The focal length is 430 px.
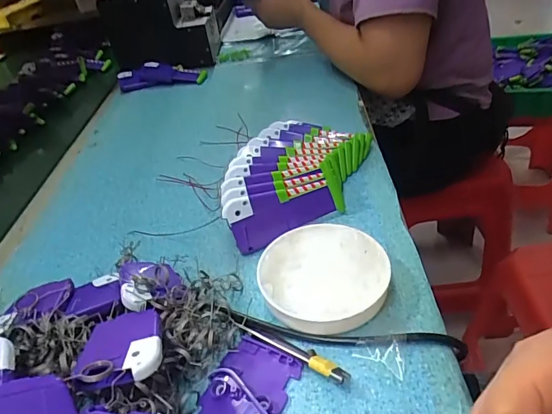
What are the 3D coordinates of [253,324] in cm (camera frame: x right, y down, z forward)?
(-1.8, 9.3, 33.8)

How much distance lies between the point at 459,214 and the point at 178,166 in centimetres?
60.6

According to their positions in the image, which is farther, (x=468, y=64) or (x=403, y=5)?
(x=468, y=64)

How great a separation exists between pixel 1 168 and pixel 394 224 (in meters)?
0.572

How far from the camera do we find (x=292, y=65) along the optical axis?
80.1cm

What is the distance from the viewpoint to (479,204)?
2.836 feet

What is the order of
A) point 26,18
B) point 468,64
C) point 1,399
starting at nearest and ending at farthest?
point 1,399 < point 468,64 < point 26,18

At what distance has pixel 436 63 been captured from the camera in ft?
2.189

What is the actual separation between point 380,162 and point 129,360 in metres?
0.351

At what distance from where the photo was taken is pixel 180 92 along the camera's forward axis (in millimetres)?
736

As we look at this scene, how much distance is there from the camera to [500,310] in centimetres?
96.0

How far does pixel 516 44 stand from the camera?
3.947ft

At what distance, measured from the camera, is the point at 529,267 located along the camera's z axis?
72.5 cm

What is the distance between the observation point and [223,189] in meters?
0.424

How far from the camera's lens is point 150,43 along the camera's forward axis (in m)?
0.822

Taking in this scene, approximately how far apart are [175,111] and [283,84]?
0.754ft

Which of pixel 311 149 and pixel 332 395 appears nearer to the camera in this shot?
pixel 332 395

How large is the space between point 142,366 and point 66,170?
0.398 metres

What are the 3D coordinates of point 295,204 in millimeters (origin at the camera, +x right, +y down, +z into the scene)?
(19, -3, 417)

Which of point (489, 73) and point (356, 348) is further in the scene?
point (489, 73)

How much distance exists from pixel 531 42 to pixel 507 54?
0.104m

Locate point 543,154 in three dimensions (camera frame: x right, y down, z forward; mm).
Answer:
(1000, -195, 1565)

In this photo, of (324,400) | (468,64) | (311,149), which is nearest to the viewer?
(324,400)
